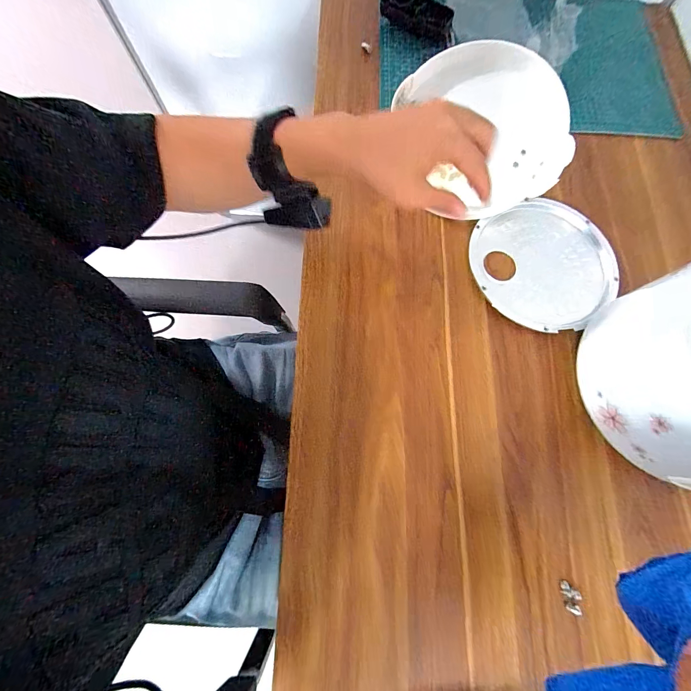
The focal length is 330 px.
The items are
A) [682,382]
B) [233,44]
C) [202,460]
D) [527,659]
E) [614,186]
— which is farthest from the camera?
[233,44]

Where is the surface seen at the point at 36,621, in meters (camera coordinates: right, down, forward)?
(-0.244, 0.218, 0.262)

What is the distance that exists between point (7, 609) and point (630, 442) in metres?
0.544

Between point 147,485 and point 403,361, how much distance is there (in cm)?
31.1

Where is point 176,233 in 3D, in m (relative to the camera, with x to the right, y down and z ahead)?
(-0.199, -0.132, 0.391)

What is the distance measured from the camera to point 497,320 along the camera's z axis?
0.392 m

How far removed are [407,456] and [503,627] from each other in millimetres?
169

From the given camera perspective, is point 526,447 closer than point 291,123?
No

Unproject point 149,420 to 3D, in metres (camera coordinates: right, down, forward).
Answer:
(-0.225, 0.086, 0.380)

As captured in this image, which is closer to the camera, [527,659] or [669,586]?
[669,586]

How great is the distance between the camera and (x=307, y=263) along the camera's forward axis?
1.322ft

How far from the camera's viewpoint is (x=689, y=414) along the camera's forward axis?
0.838 ft

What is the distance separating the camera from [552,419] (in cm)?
35.8

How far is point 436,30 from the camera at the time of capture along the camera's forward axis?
0.515 metres

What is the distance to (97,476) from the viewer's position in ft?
1.104

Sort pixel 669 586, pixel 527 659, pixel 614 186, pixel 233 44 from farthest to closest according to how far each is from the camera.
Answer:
pixel 233 44
pixel 614 186
pixel 527 659
pixel 669 586

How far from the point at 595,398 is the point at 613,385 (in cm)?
2.2

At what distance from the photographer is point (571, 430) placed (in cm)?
35.4

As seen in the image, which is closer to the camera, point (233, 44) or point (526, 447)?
point (526, 447)

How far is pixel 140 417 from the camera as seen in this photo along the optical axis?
14.73 inches

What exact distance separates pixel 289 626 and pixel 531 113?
605 mm

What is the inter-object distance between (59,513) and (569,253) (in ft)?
2.056

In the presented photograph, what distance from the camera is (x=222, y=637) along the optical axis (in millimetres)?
521
